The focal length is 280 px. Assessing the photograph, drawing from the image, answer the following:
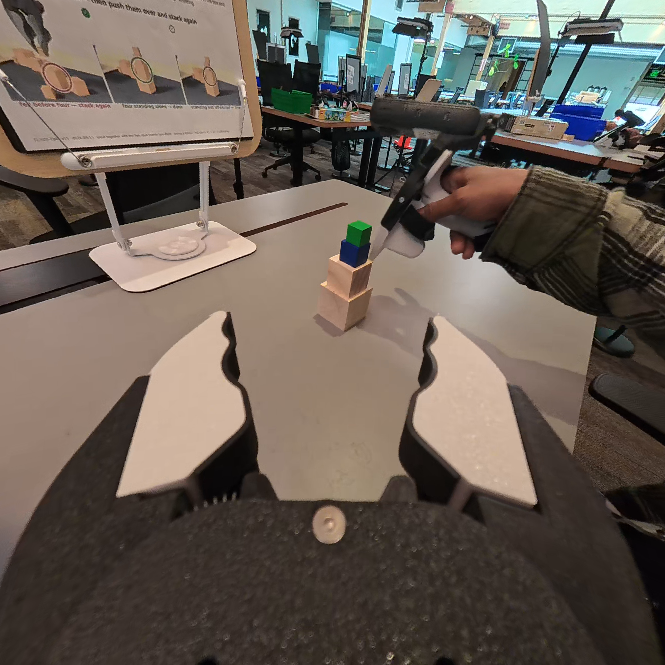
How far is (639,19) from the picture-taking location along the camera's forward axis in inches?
152.32

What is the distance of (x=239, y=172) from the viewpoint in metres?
1.224

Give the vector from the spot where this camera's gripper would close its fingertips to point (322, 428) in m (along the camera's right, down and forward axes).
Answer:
(-0.009, 0.104, 0.128)

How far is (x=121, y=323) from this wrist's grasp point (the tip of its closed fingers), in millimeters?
330

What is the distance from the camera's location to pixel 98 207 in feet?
7.339

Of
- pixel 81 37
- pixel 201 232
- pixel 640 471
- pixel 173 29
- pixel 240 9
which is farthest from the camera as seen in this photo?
pixel 640 471

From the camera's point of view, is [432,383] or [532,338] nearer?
[432,383]

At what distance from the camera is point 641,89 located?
13.540 feet

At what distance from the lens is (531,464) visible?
0.210ft

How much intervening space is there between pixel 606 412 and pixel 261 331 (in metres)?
1.648

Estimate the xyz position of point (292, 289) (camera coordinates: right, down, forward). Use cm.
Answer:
(-6.3, -6.8, 43.8)

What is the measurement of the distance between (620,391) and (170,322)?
0.648m

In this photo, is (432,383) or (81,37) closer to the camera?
(432,383)

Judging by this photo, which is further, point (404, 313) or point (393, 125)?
point (404, 313)

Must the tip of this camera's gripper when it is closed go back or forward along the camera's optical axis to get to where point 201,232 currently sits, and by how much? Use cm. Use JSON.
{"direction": "forward", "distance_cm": 38.5}

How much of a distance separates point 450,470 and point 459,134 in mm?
336

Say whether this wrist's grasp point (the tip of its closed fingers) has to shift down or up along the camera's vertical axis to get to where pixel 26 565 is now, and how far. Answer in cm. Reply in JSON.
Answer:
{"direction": "down", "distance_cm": 4.9}

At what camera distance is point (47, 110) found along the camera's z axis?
0.279 meters

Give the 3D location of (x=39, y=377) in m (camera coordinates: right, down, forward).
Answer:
(-0.295, 0.045, 0.281)

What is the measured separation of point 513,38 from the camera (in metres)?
4.773

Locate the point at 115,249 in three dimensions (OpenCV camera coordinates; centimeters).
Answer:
(-35.7, -13.6, 45.8)

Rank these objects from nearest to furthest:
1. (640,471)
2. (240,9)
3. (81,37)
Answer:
(81,37), (240,9), (640,471)

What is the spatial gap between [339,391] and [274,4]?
764.8cm

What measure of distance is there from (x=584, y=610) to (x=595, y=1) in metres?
6.837

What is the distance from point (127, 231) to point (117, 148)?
22.9 cm

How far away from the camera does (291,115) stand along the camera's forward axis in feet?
7.219

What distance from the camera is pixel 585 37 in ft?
6.118
